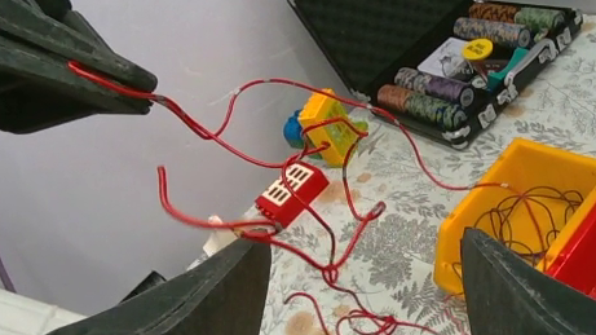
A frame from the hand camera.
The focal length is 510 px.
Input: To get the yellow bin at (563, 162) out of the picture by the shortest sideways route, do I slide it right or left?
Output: Right.
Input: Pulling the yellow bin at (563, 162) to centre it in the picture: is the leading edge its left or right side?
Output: Left.
